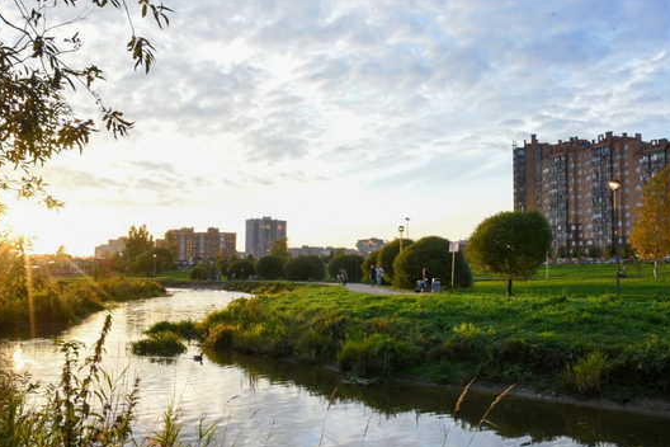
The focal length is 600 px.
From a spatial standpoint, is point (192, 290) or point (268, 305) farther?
point (192, 290)

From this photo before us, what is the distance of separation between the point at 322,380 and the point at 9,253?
9.87 meters

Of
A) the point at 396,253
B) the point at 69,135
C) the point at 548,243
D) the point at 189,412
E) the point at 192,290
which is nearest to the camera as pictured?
the point at 69,135

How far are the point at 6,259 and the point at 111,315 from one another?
2602mm

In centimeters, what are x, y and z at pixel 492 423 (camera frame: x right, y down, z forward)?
(277, 350, 1029)

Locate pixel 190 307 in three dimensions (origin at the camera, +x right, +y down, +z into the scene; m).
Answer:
(-9.37, 5.52, 39.33)

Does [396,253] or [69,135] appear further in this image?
[396,253]

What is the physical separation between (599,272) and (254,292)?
2983cm

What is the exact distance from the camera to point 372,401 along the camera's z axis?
41.3 feet

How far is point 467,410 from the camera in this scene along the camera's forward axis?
11886mm

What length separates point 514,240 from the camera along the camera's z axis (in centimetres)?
2685

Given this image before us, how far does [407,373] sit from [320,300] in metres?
12.8

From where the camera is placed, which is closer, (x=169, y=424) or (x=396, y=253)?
(x=169, y=424)

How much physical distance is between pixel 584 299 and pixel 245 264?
206ft

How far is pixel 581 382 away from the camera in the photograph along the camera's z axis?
11884mm

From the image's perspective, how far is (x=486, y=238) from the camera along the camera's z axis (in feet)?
89.3

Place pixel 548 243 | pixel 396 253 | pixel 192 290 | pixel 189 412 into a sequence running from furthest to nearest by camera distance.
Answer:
pixel 192 290 → pixel 396 253 → pixel 548 243 → pixel 189 412

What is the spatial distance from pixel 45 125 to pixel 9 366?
13721 mm

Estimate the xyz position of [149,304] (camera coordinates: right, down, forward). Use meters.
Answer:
(-13.71, 5.98, 44.71)

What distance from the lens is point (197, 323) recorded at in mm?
25315

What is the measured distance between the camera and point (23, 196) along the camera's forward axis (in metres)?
6.42

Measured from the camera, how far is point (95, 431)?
12.9 feet

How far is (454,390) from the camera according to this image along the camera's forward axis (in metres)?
13.3
